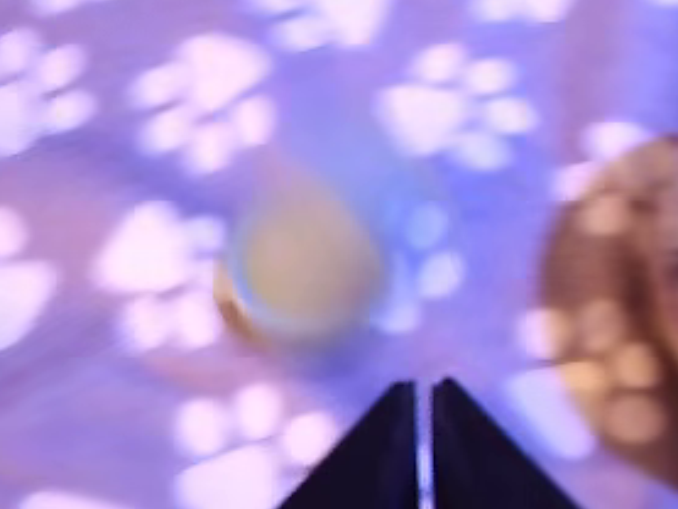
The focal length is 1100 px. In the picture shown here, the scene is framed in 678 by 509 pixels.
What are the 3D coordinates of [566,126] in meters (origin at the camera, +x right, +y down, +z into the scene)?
(0.052, -0.029, 0.250)

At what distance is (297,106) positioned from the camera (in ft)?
0.822

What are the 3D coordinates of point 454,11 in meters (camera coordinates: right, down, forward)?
(0.027, -0.058, 0.260)

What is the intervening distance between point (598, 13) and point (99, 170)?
0.122 metres

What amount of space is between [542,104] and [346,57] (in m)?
0.047

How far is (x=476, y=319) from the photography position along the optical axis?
236 millimetres

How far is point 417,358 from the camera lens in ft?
0.764

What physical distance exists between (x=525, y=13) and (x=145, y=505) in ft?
0.458

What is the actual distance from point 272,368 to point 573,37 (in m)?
0.105

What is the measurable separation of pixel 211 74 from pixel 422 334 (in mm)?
77

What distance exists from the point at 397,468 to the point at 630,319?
0.462 ft

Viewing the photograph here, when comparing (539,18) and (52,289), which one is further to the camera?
(539,18)

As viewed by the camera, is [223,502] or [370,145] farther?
[370,145]

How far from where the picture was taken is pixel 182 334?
232 mm

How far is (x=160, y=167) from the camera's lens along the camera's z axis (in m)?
0.245

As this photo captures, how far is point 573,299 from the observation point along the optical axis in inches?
9.32

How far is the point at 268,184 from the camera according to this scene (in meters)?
0.244

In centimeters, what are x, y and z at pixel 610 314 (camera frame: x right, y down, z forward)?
(5.8, 1.3, 23.5)

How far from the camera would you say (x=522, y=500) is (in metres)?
0.097

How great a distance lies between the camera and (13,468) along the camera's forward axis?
0.734ft
